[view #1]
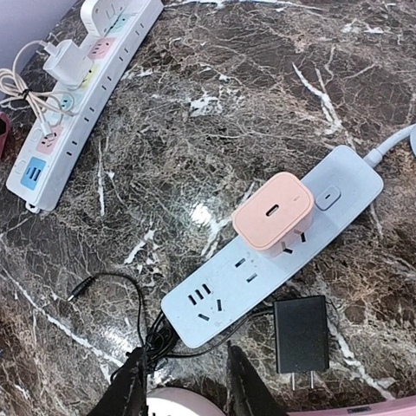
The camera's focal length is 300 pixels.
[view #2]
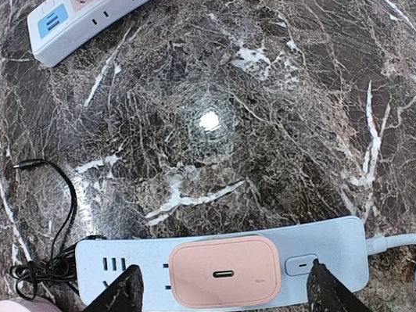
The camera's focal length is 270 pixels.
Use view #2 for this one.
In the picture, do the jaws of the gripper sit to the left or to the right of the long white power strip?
left

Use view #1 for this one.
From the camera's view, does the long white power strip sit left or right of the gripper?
left

